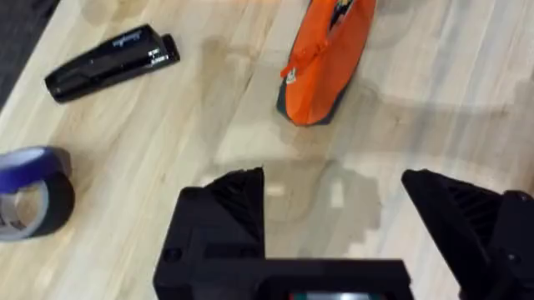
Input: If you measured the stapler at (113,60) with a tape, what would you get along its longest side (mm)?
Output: 175 millimetres, roughly.
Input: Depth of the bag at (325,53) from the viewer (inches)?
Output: Estimated at 12.7 inches.
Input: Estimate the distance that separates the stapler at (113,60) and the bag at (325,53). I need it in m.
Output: Best guess: 0.269 metres.
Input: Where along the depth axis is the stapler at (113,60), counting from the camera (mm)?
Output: It's 390 millimetres away.
